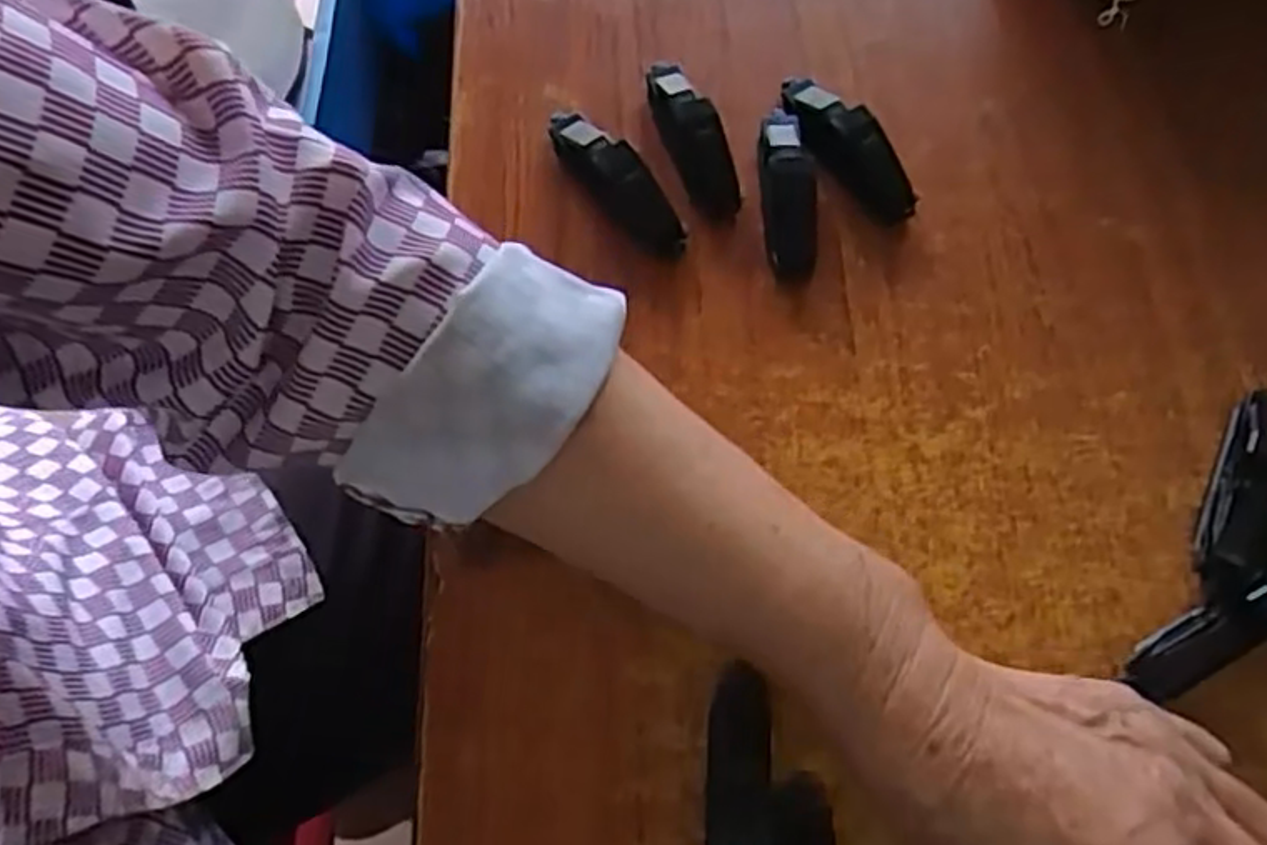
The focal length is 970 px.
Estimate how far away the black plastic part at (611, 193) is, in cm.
38.6
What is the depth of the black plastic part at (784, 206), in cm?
39.0
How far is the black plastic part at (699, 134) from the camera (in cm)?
39.5
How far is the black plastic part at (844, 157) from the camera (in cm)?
40.0
